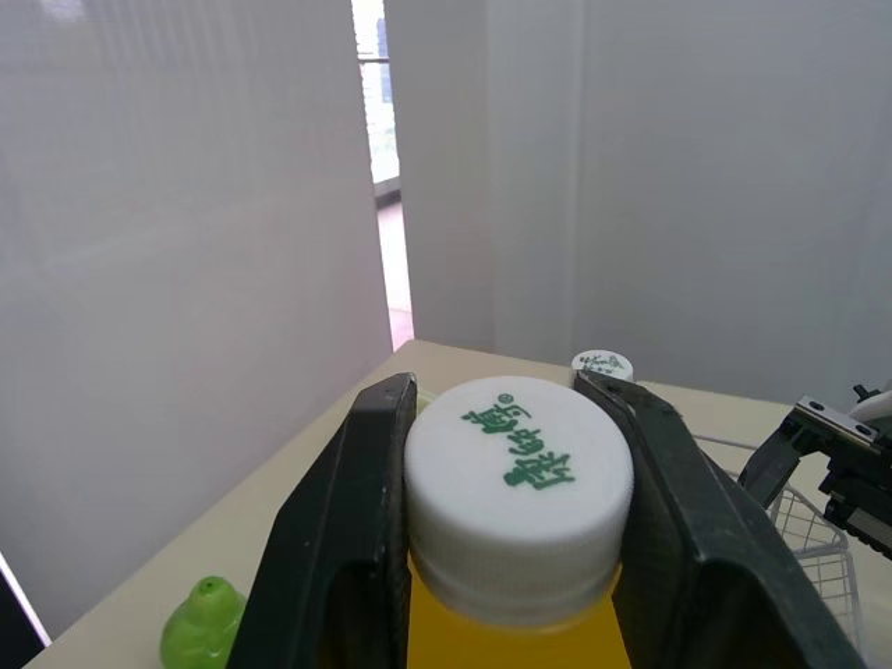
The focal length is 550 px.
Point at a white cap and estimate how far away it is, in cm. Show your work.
Position in the image: (519, 466)
Endpoints: (518, 378), (518, 625)
Size in the image = 625 - 378 = 247 px
True size ≈ 3.4 cm
Depth = focal length * true size / size in the image = 550 * 3.4 / 247 = 7.6 cm
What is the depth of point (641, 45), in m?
0.864
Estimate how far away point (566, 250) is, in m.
1.113
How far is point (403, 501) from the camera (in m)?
0.073
